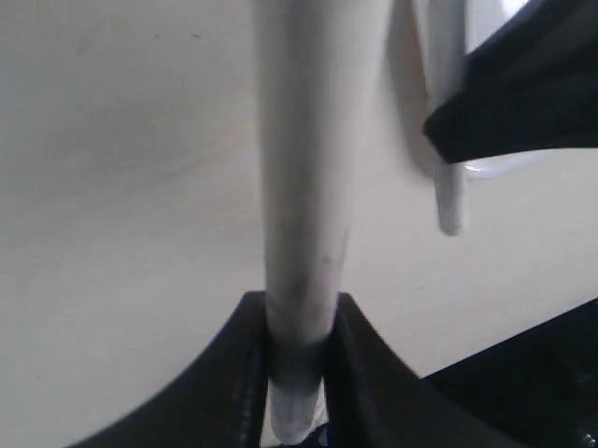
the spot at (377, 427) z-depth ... 6.3 centimeters.
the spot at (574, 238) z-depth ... 31.2 centimeters.
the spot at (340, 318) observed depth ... 10.0 centimeters.
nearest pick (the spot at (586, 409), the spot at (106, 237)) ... The spot at (106, 237).
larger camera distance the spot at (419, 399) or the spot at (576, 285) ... The spot at (576, 285).
